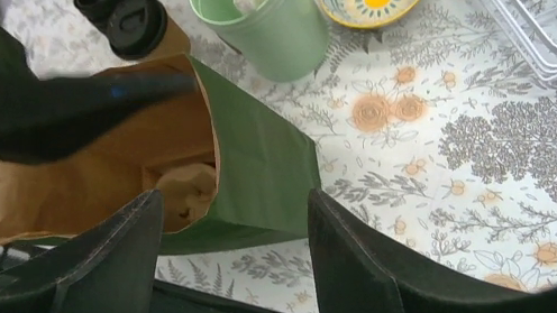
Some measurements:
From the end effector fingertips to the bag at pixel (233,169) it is 155 mm.
